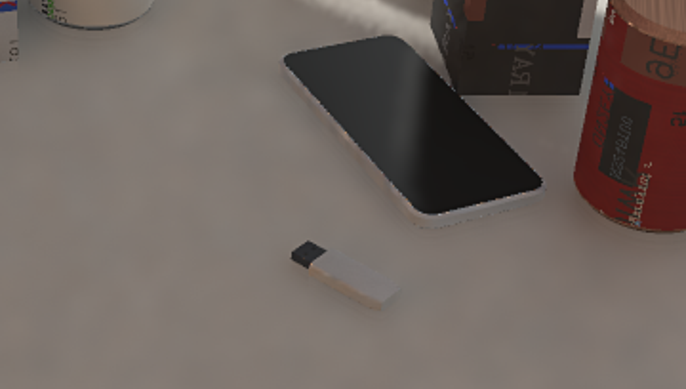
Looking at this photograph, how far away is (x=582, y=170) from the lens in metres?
0.853

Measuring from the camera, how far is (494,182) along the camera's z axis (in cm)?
85.4

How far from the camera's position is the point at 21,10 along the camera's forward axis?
0.958 metres

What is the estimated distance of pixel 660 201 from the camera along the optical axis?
830 mm

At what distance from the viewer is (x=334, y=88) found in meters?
0.908

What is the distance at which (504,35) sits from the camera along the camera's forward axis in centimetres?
91.1
